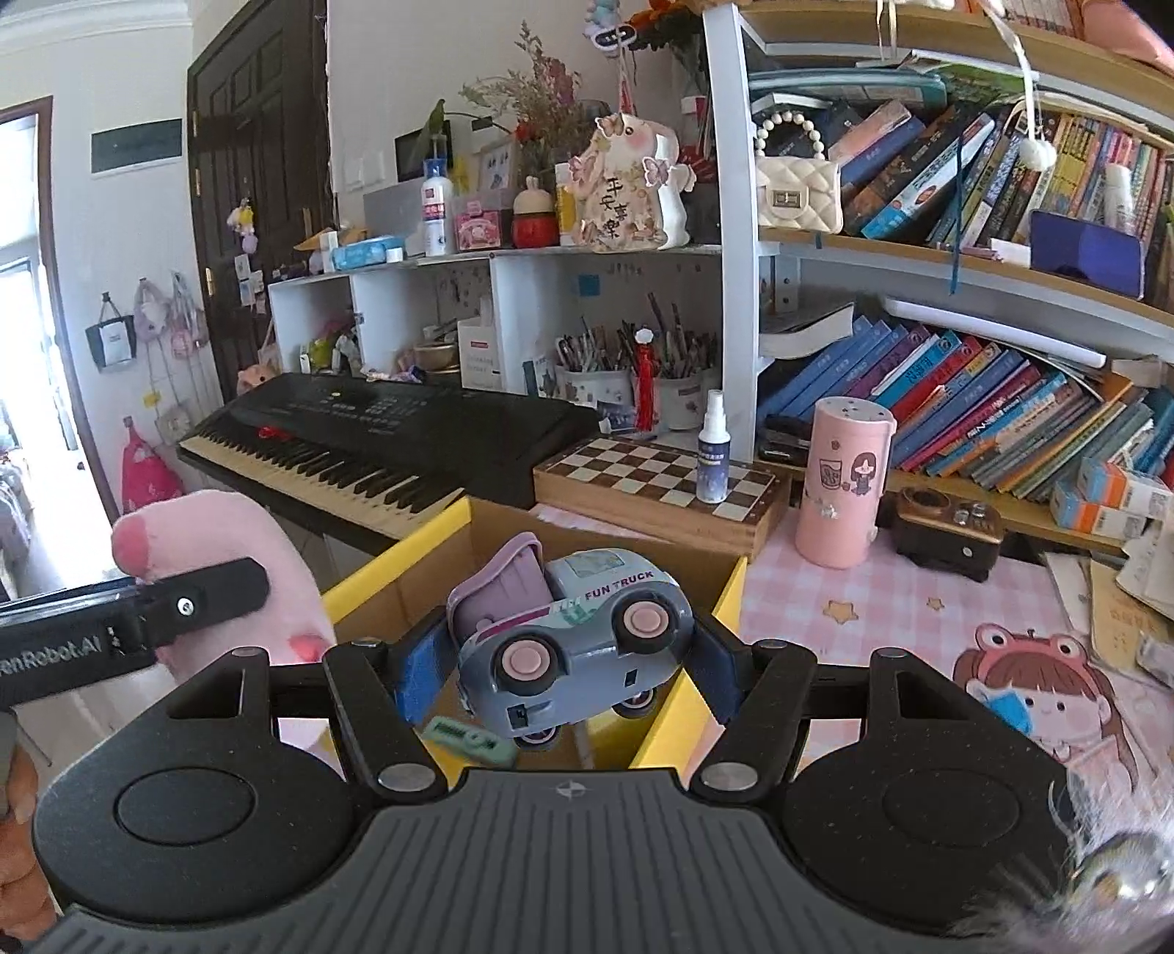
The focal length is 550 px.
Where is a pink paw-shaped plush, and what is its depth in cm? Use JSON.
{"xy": [205, 528], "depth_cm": 16.3}
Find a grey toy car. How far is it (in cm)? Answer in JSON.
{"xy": [577, 637], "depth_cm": 10.9}
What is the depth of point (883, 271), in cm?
64.5
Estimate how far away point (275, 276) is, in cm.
147.8
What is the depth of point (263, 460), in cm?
85.4
